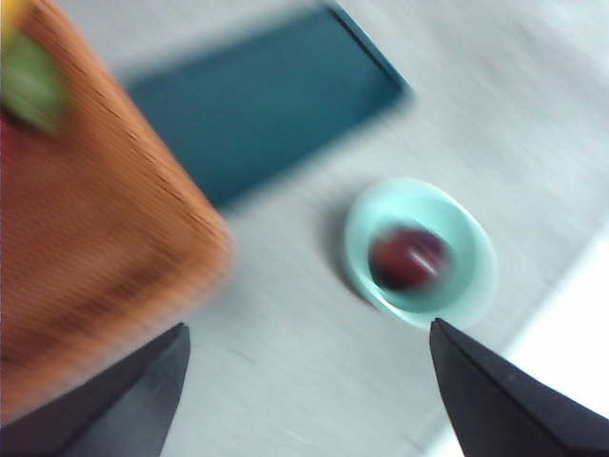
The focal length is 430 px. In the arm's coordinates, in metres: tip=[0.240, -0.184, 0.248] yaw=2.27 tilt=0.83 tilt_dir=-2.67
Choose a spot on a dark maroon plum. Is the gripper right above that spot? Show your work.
Dark maroon plum: at (406, 259)
Spot straight below the gripper: (240, 397)
Error right in the picture ≈ 0.121 m
Error up in the picture ≈ 0.102 m
Picture right, in the arm's axes = (cos(yaw), sin(yaw)) = (cos(2.27), sin(2.27)) = (-0.644, 0.765)
Picture up, in the arm's axes = (-sin(yaw), cos(yaw)) = (-0.765, -0.644)
Move = error right · picture right + error up · picture up = 0.121 · (-0.644, 0.765) + 0.102 · (-0.765, -0.644) = (-0.156, 0.027) m
New position = tip + move = (0.240, -0.184) + (-0.156, 0.027) = (0.084, -0.157) m
Distance to move = √((-0.156)² + 0.027²) = 0.158 m
Lined up (within 0.02 m)? 0.158 ≥ 0.02, so no
